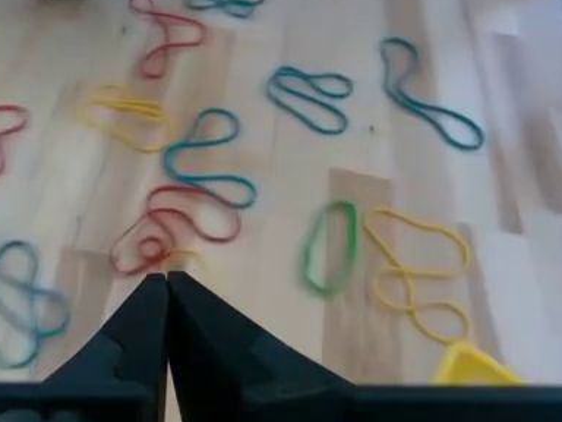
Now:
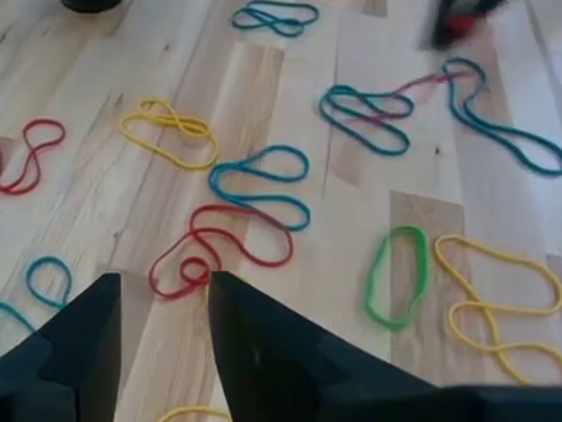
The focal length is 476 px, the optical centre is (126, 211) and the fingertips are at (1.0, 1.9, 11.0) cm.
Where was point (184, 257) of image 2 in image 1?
[141, 236]
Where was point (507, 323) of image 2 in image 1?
[421, 285]
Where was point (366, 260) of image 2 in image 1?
[305, 233]
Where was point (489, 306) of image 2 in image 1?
[407, 271]
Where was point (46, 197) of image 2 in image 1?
[10, 183]
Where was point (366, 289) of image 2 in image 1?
[304, 259]
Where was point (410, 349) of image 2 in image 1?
[340, 312]
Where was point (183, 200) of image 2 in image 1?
[140, 182]
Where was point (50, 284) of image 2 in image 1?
[18, 267]
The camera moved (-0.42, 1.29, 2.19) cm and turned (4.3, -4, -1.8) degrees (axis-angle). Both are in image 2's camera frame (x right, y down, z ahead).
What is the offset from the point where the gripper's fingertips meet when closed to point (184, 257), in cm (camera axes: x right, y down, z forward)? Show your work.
Same point in image 1: (141, 236)
Lens distortion: small
With the camera's turn undone = (141, 236) rotated by (-4.3, 4, 1.8) degrees = (173, 273)
Shift in y = 273 − 257 = 16 px
Pixels from centre = 273 − 211 = 62 px
Depth = (focal length × move down − pixels from centre × move ahead) ÷ shift = (476 × 1.29 − 62 × 2.19) ÷ 16 = (614.04 − 135.78) ÷ 16 = 478.26 ÷ 16 = 29.9 cm
Right of the camera = (x − centre x) × depth ÷ focal length = (184 − 126) × 29.9 ÷ 476 = 3.6 cm
Down from the camera = (y − centre y) × depth ÷ focal length = (257 − 211) × 29.9 ÷ 476 = 2.9 cm
From the fingertips = (right, down, depth) − fingertips = (3.6, 2.9, 29.9) − (1.0, 1.9, 11.0) = (2.6, 1.0, 18.9) cm
Between the fingers? no
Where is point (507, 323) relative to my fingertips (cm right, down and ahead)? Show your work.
Same point in image 1: (421, 285)
Lens distortion: small
With the camera's turn undone = (421, 285) rotated by (-4.3, 4, 1.8) degrees = (471, 337)
Shift in x = 471 − 507 = -36 px
Pixels from centre = 471 − 126 = 345 px
Depth = (focal length × move right − pixels from centre × move ahead) ÷ shift = (476 × (-0.42) − 345 × 2.19) ÷ (-36) = (-199.92 − 755.55) ÷ (-36) = -955.47 ÷ (-36) = 26.5 cm
Right of the camera ≈ 21.5 cm
Down from the camera ≈ 6.3 cm
From the fingertips = (right, down, depth) − fingertips = (21.5, 6.3, 26.5) − (1.0, 1.9, 11.0) = (20.5, 4.4, 15.5) cm
Between the fingers? no
